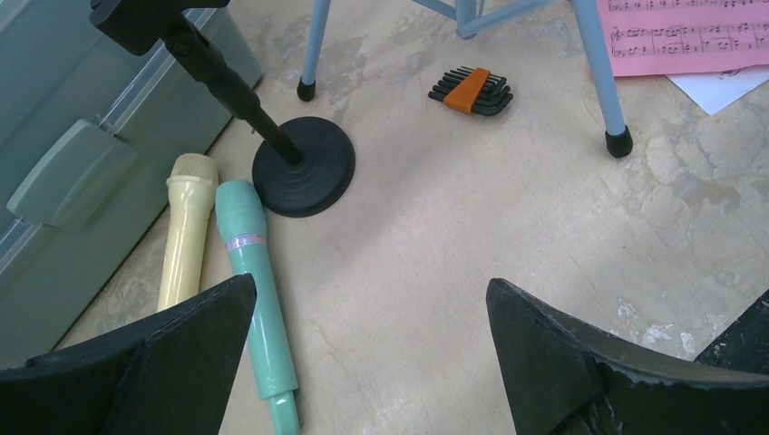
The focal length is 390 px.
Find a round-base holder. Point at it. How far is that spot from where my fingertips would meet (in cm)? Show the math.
Where the fingertips would meet: at (370, 283), depth ≈ 14.8 cm
Round-base holder: at (300, 189), depth ≈ 38.3 cm
Forward = object depth − fingertip depth = 38.3 − 14.8 = 23.5 cm
Right of the fingertips ≈ -7.9 cm
Down from the fingertips ≈ -5.3 cm
Straight-line distance = √(forward² + right² + down²) = √(23.5² + (-7.9)² + (-5.3)²) = 25.4 cm
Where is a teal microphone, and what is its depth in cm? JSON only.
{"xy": [241, 219], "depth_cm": 36.2}
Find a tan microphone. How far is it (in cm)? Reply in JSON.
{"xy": [193, 180], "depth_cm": 38.4}
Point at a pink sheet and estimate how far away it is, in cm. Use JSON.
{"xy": [671, 36], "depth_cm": 35.6}
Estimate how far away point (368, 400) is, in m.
0.323
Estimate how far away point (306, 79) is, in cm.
40.5
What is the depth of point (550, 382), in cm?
9.0
